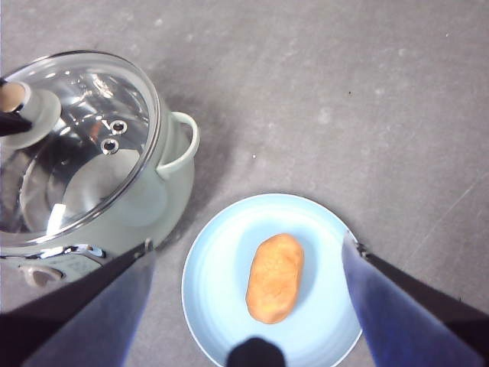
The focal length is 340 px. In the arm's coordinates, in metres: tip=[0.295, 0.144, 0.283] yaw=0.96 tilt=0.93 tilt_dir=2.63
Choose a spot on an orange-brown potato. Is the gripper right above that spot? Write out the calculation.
Orange-brown potato: at (276, 271)
Going straight down, the gripper lands at: (278, 340)
Error right in the image ≈ 0.002 m
Error up in the image ≈ 0.054 m
Image right, in the arm's axes = (cos(yaw), sin(yaw)) = (cos(0.96), sin(0.96)) = (0.574, 0.819)
Image up, in the arm's axes = (-sin(yaw), cos(yaw)) = (-0.819, 0.574)
Move = error right * image right + error up * image up = 0.002 * (0.574, 0.819) + 0.054 * (-0.819, 0.574) = (-0.043, 0.033) m
New position = tip + move = (0.295, 0.144) + (-0.043, 0.033) = (0.252, 0.177) m
Length of the move = sqrt((-0.043)^2 + 0.033^2) = 0.054 m
Lined up (within 0.02 m)? 0.054 >= 0.02, so no
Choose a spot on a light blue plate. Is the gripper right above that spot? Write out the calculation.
Light blue plate: at (318, 334)
Going straight down, the gripper lands at: (278, 340)
Error right in the image ≈ 0.041 m
Error up in the image ≈ 0.006 m
Image right, in the arm's axes = (cos(yaw), sin(yaw)) = (cos(0.96), sin(0.96)) = (0.574, 0.819)
Image up, in the arm's axes = (-sin(yaw), cos(yaw)) = (-0.819, 0.574)
Move = error right * image right + error up * image up = 0.041 * (0.574, 0.819) + 0.006 * (-0.819, 0.574) = (0.019, 0.037) m
New position = tip + move = (0.295, 0.144) + (0.019, 0.037) = (0.314, 0.181) m
Length of the move = sqrt(0.019^2 + 0.037^2) = 0.042 m
Lined up (within 0.02 m)? 0.042 >= 0.02, so no
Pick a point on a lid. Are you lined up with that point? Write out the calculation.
Lid: at (72, 168)
Going straight down, the gripper lands at: (278, 340)
Error right in the image ≈ -0.271 m
Error up in the image ≈ 0.212 m
Image right, in the arm's axes = (cos(yaw), sin(yaw)) = (cos(0.96), sin(0.96)) = (0.574, 0.819)
Image up, in the arm's axes = (-sin(yaw), cos(yaw)) = (-0.819, 0.574)
Move = error right * image right + error up * image up = -0.271 * (0.574, 0.819) + 0.212 * (-0.819, 0.574) = (-0.329, -0.100) m
New position = tip + move = (0.295, 0.144) + (-0.329, -0.100) = (-0.034, 0.044) m
Length of the move = sqrt((-0.329)^2 + (-0.100)^2) = 0.344 m
Lined up (within 0.02 m)? 0.344 >= 0.02, so no
